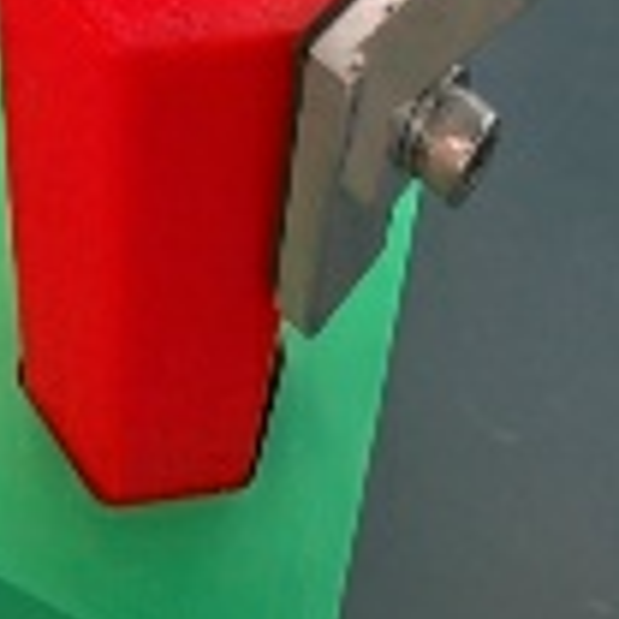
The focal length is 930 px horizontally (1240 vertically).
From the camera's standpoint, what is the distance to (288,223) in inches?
5.09

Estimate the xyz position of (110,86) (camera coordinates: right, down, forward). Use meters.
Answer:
(-0.024, -0.020, 0.110)

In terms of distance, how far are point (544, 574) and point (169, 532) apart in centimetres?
11.4

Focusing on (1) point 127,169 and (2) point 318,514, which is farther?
(2) point 318,514

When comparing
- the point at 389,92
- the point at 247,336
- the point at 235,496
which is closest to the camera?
the point at 389,92

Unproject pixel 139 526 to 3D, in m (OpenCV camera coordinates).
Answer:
(-0.031, 0.030, 0.166)

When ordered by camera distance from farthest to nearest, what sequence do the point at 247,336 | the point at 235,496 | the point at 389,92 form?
1. the point at 235,496
2. the point at 247,336
3. the point at 389,92

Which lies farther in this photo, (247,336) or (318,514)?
(318,514)

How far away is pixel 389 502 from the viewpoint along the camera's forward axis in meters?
0.24

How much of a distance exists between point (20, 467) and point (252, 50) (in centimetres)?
8.5

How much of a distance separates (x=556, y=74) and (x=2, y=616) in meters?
0.26

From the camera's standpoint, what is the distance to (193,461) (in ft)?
0.54

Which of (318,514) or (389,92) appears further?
(318,514)

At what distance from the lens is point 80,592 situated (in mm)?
158

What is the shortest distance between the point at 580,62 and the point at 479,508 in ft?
0.53

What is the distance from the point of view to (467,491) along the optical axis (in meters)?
0.25

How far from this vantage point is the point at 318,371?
0.19m

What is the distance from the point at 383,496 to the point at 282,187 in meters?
0.13

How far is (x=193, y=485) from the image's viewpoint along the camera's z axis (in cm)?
16.9

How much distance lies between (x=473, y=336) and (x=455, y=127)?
0.563ft

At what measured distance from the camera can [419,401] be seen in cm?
26.2

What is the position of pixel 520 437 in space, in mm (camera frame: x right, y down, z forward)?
(56, 26, 264)

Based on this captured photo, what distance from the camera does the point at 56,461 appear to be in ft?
0.55
